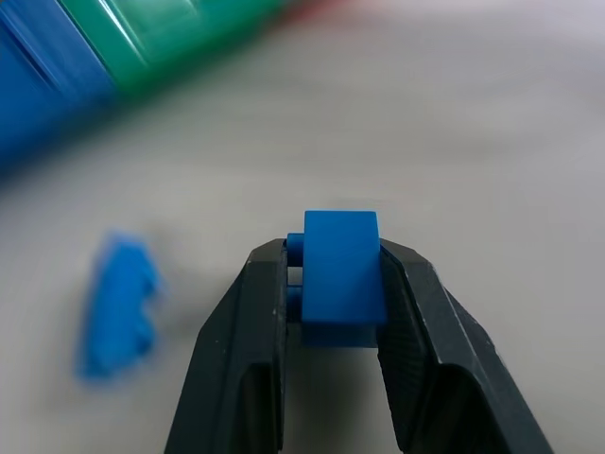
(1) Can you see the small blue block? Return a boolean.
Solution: true
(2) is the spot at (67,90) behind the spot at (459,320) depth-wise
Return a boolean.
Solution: true
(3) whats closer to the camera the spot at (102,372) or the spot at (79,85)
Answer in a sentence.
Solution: From the camera's viewpoint, the closer of the spot at (102,372) and the spot at (79,85) is the spot at (102,372).
